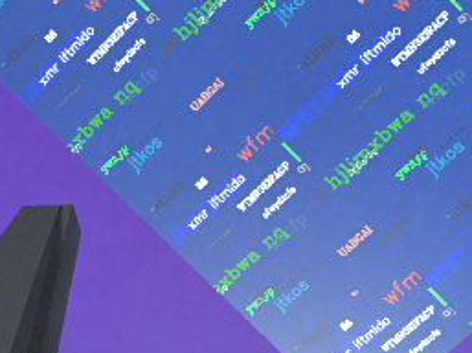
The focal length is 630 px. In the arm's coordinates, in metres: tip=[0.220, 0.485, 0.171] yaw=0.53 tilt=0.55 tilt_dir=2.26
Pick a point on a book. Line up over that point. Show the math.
Book: pixel (294, 63)
Spot straight below the gripper: (289, 115)
Error right in the picture ~ 0.002 m
Error up in the picture ~ 0.017 m
Picture right, in the arm's axes = (cos(yaw), sin(yaw)) = (cos(0.53), sin(0.53)) = (0.863, 0.506)
Picture up, in the arm's axes = (-sin(yaw), cos(yaw)) = (-0.506, 0.863)
Move = error right * picture right + error up * picture up = 0.002 * (0.863, 0.506) + 0.017 * (-0.506, 0.863) = (-0.007, 0.016) m
Target = tip + move = (0.220, 0.485) + (-0.007, 0.016) = (0.213, 0.501) m
Length of the move = sqrt((-0.007)**2 + 0.016**2) = 0.017 m
Lined up before moving (within 0.02 m)? 0.017 < 0.02, so yes
